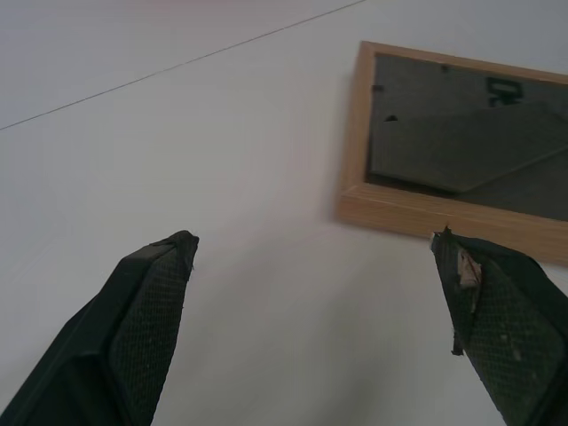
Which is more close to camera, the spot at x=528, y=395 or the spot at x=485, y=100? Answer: The spot at x=528, y=395
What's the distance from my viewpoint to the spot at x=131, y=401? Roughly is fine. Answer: Roughly 63 millimeters
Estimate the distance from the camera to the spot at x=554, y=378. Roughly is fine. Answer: Roughly 57 millimeters
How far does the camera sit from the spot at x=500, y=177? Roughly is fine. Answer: Roughly 157 millimeters
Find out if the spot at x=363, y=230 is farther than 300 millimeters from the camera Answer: No
